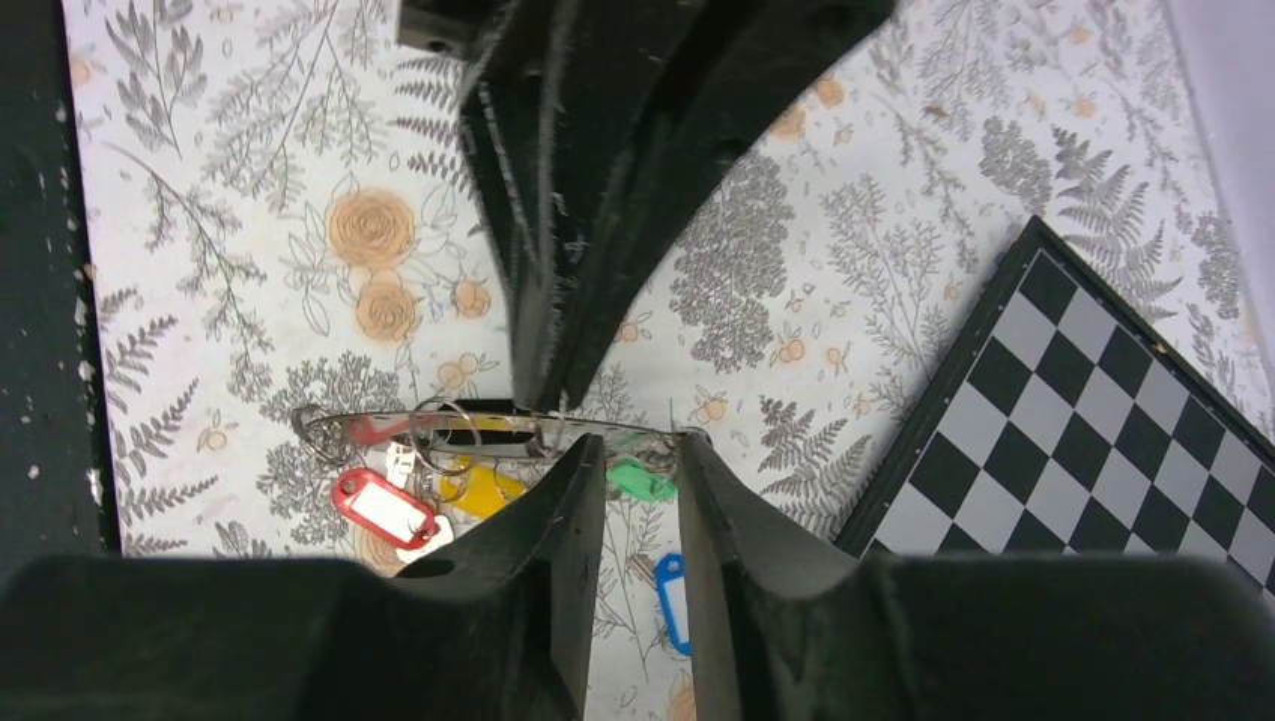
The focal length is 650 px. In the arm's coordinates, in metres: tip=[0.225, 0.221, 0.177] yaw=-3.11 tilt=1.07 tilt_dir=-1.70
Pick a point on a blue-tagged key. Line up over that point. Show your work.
Blue-tagged key: pixel (666, 564)
Spot straight below the gripper: (545, 465)
Offset right in the picture ≈ 0.060 m
Offset up in the picture ≈ -0.049 m
Picture right, in the arm's axes = (cos(yaw), sin(yaw)) = (cos(-3.11), sin(-3.11)) = (-1.000, -0.032)
Picture up, in the arm's axes = (-sin(yaw), cos(yaw)) = (0.032, -1.000)
Move = offset right × picture right + offset up × picture up = 0.060 × (-1.000, -0.032) + (-0.049) × (0.032, -1.000) = (-0.062, 0.047) m
Target = tip + move = (0.225, 0.221) + (-0.062, 0.047) = (0.163, 0.268) m
Length of the move = √((-0.062)² + 0.047²) = 0.078 m
Lined up to begin with (within 0.02 m)? 0.078 ≥ 0.02, so no
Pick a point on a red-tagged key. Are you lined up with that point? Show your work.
Red-tagged key: pixel (369, 502)
Spot straight below the gripper: (545, 465)
Offset right in the picture ≈ -0.079 m
Offset up in the picture ≈ -0.018 m
Picture right, in the arm's axes = (cos(yaw), sin(yaw)) = (cos(-3.11), sin(-3.11)) = (-1.000, -0.032)
Picture up, in the arm's axes = (-sin(yaw), cos(yaw)) = (0.032, -1.000)
Move = offset right × picture right + offset up × picture up = -0.079 × (-1.000, -0.032) + (-0.018) × (0.032, -1.000) = (0.078, 0.021) m
Target = tip + move = (0.225, 0.221) + (0.078, 0.021) = (0.303, 0.242) m
Length of the move = √(0.078² + 0.021²) = 0.081 m
Lined up (within 0.02 m)? 0.081 ≥ 0.02, so no
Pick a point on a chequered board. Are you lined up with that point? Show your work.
Chequered board: pixel (1074, 449)
Spot straight below the gripper: (545, 465)
Offset right in the picture ≈ 0.309 m
Offset up in the picture ≈ 0.007 m
Picture right, in the arm's axes = (cos(yaw), sin(yaw)) = (cos(-3.11), sin(-3.11)) = (-1.000, -0.032)
Picture up, in the arm's axes = (-sin(yaw), cos(yaw)) = (0.032, -1.000)
Move = offset right × picture right + offset up × picture up = 0.309 × (-1.000, -0.032) + 0.007 × (0.032, -1.000) = (-0.309, -0.017) m
Target = tip + move = (0.225, 0.221) + (-0.309, -0.017) = (-0.084, 0.204) m
Length of the move = √((-0.309)² + (-0.017)²) = 0.309 m
Lined up (within 0.02 m)? 0.309 ≥ 0.02, so no
